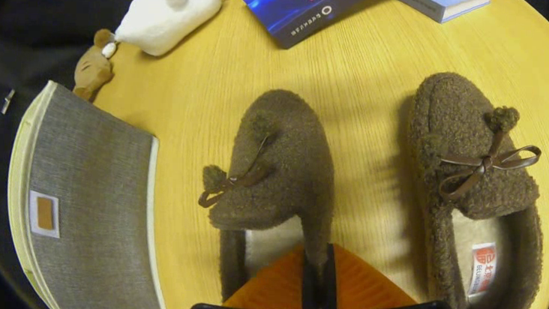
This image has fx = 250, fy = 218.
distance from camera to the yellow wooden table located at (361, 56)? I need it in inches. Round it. The depth is 10 inches.
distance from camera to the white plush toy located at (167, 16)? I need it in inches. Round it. The depth is 12 inches.
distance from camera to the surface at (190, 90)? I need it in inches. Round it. The depth is 13 inches.
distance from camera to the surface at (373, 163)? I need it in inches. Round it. The depth is 8 inches.
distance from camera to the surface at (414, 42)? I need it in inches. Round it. The depth is 9 inches.
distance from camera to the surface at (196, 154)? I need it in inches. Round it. The depth is 11 inches.
